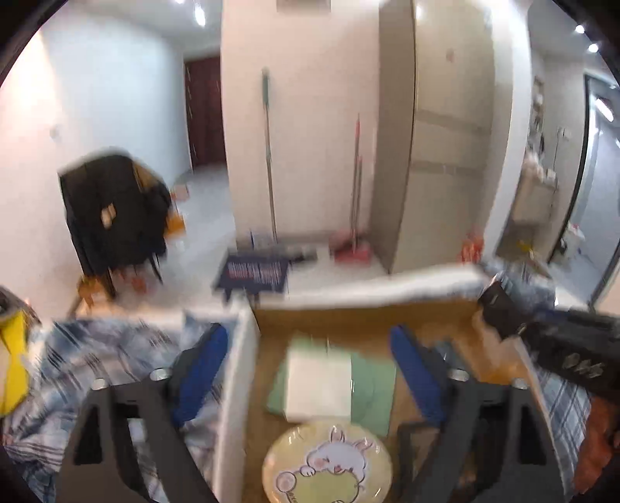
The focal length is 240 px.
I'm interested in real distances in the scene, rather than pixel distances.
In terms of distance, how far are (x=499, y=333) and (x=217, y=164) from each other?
14.145 ft

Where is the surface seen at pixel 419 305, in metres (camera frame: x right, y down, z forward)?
(0.098, 0.040, 0.195)

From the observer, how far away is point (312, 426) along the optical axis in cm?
10.8

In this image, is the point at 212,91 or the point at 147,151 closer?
the point at 147,151

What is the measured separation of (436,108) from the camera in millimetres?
812

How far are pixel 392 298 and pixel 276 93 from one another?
1.356 m

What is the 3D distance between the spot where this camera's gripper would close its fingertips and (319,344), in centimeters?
6.9

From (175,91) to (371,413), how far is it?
4.199 meters

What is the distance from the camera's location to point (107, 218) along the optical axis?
0.846m

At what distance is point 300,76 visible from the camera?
1069 millimetres

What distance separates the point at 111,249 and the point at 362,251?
149.8cm

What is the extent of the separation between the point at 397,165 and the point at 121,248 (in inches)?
59.27

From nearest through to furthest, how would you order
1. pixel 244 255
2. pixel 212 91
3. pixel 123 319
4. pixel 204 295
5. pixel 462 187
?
1. pixel 123 319
2. pixel 462 187
3. pixel 204 295
4. pixel 244 255
5. pixel 212 91

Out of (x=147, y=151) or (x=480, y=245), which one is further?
(x=147, y=151)

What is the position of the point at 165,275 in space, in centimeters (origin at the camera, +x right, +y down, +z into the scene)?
(-100.0, 9.7, 143.1)

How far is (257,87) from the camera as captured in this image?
1081 millimetres

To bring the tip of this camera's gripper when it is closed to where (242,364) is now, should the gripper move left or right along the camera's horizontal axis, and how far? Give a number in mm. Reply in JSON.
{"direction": "left", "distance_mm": 49}

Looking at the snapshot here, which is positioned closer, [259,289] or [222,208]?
[259,289]

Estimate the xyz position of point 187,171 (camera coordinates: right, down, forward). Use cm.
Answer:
(-206.2, -151.9, 343.1)

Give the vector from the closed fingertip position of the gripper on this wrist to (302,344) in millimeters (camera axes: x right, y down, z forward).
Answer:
(-6, 35, 59)

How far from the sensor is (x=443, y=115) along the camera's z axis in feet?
2.724

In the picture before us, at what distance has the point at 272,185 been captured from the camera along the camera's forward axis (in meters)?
1.442

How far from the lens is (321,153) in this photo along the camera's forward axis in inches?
53.42

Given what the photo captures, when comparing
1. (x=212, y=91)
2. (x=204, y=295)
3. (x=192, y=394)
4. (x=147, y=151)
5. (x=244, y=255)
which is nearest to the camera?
(x=192, y=394)

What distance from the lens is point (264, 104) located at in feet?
3.727

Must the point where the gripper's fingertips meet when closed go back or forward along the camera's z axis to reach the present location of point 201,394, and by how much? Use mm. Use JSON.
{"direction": "back", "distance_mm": 55}

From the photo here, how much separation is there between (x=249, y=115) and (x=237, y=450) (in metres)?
1.475
